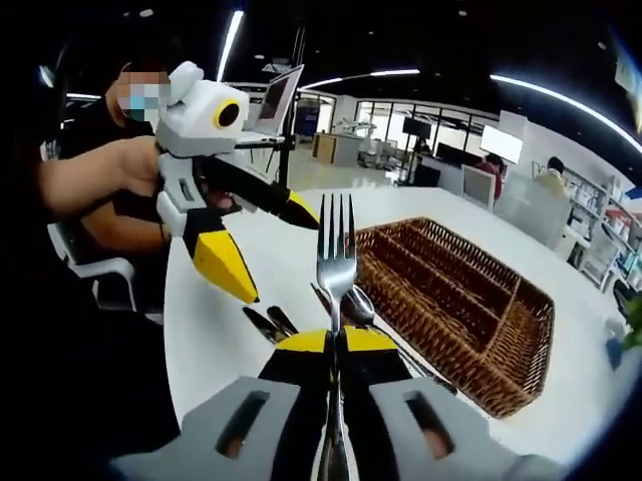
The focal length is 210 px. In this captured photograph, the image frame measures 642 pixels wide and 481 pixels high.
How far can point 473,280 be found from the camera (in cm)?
29.1

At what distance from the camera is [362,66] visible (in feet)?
12.00

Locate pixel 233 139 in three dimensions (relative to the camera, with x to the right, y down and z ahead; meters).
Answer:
(-0.090, -0.087, 0.164)

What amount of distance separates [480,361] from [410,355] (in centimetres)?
8.4

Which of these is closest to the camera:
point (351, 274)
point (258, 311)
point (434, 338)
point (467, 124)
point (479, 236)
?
point (351, 274)

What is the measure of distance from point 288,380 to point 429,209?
704 millimetres

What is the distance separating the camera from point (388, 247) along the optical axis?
0.34m

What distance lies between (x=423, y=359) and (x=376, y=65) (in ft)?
16.84

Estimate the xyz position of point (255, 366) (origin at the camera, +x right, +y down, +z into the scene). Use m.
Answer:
(-0.075, 0.128, 0.167)

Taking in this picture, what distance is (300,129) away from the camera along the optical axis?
5.45 m

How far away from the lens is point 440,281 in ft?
0.86

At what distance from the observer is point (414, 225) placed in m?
0.42

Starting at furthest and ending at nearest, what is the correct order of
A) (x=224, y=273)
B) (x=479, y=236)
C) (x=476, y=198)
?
(x=476, y=198), (x=479, y=236), (x=224, y=273)

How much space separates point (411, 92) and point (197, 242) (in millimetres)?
5994

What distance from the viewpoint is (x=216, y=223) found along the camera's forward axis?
11.3 centimetres

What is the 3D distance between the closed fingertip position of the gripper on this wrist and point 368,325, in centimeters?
12.4

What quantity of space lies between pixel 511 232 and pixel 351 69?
5.13 m

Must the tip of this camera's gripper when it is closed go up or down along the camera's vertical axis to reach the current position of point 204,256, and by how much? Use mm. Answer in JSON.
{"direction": "up", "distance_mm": 43}

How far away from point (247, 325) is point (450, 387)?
0.24 metres

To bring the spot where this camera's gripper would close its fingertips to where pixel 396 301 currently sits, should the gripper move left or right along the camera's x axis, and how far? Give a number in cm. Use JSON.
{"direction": "right", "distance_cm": 6.2}

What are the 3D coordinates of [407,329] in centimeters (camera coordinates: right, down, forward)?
(8.7, 10.9, 21.7)

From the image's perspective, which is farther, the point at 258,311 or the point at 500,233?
the point at 500,233

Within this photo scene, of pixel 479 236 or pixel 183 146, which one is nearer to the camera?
pixel 183 146

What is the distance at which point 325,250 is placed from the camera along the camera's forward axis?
15.3cm

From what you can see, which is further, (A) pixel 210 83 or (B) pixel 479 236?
(B) pixel 479 236

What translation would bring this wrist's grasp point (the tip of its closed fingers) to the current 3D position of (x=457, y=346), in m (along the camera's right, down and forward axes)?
(0.112, 0.055, 0.034)

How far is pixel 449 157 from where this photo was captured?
3.72 m
